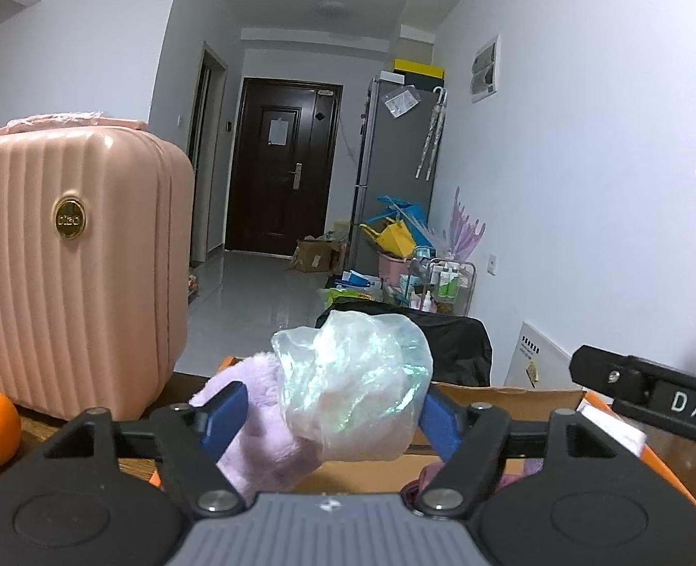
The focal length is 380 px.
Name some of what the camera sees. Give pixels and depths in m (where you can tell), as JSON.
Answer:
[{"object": "pink suitcase", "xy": [46, 269], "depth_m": 0.200}, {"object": "cardboard box", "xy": [504, 397]}, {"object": "soft toy", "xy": [278, 423]}]

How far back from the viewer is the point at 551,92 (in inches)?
46.64

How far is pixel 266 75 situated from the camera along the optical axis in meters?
3.979

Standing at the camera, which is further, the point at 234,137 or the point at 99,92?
the point at 234,137

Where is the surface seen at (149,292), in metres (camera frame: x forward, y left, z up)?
(0.248, 0.140, -0.006)

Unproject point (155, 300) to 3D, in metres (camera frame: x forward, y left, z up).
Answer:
(0.259, 0.142, -0.012)

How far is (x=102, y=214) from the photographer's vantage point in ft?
0.645

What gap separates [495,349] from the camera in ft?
4.917

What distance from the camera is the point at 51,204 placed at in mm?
190

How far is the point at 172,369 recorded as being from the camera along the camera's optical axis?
30.4 cm

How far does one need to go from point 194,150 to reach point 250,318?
5.574ft

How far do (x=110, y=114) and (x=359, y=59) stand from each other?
118.69 inches

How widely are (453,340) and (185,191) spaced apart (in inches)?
34.26

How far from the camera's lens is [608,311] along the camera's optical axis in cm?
86.7

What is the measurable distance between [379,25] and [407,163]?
73.76 inches

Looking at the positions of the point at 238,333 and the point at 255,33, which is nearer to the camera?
the point at 238,333

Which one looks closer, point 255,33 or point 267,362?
point 267,362

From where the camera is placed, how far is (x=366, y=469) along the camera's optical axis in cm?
28.0
